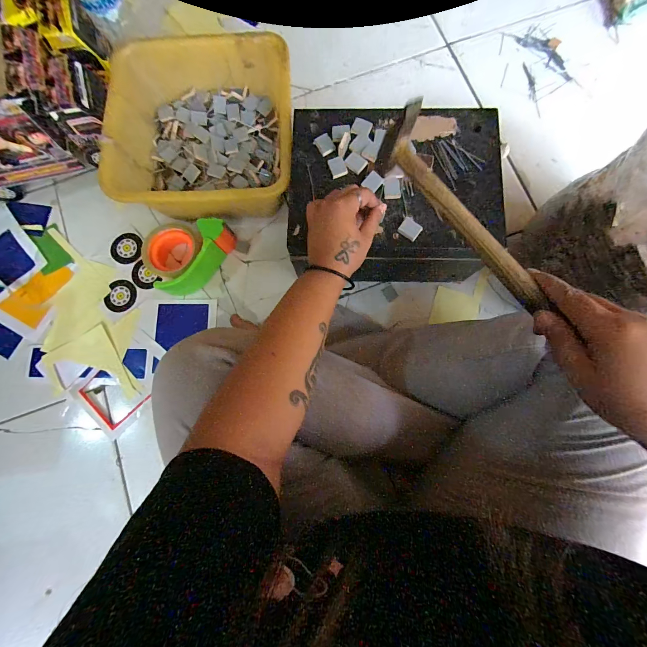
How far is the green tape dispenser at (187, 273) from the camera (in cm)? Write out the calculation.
Opposite edges: (142, 249), (234, 248)
True size ≈ 15.5 cm
Size in pixels = √((234 − 142)² + (249 − 248)²) = 92 px
Focal length ≈ 300 px
Depth = focal length × true size ÷ size in pixels = 300 × 15.5 ÷ 92 = 50.5 cm
